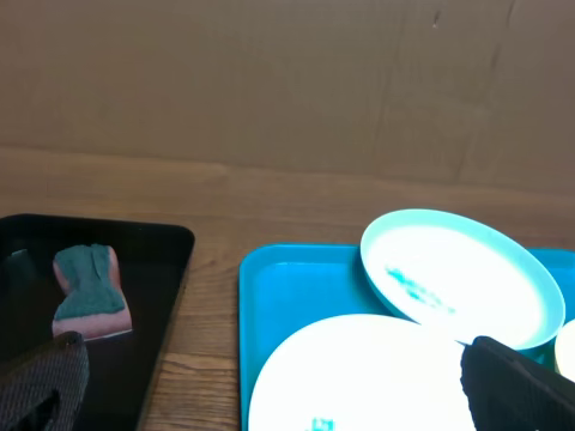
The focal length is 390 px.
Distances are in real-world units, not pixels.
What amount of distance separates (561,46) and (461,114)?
0.506 feet

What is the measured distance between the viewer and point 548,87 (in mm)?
587

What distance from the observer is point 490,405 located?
0.086m

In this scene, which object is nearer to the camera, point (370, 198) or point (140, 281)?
point (140, 281)

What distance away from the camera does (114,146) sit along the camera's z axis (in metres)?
0.624

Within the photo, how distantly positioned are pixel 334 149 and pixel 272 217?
20.4cm

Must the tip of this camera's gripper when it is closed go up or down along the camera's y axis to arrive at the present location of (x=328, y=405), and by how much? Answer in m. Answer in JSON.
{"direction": "down", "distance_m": 0.094}

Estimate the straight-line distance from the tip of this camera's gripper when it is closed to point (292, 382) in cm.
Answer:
19.4

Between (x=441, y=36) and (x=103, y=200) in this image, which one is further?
(x=441, y=36)

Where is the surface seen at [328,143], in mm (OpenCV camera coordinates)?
(65, -116, 626)

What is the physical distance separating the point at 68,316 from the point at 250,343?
0.448 ft

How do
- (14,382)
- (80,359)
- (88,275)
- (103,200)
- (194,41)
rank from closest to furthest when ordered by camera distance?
(14,382)
(80,359)
(88,275)
(103,200)
(194,41)

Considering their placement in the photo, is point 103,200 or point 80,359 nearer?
point 80,359

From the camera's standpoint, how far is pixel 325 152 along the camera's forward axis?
0.634 m

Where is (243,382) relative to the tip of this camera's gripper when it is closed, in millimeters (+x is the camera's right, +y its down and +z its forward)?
(-26, 81, 169)

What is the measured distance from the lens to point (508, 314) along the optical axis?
1.182 feet

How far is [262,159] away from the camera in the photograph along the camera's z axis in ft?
2.087

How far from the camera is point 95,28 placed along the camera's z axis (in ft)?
1.763

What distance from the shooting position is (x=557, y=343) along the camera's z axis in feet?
1.018

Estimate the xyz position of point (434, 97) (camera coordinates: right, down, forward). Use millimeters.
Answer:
(221, -178, 592)

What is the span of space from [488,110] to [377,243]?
346 mm

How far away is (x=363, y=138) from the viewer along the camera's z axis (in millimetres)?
622

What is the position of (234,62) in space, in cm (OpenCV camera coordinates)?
(-7.8, -22.2, 56.3)

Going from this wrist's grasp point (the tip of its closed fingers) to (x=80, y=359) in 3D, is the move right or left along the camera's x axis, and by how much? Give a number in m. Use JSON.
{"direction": "left", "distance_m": 0.045}

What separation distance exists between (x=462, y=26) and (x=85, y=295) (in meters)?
0.573

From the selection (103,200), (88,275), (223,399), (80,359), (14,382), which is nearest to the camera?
(14,382)

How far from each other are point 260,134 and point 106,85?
0.245m
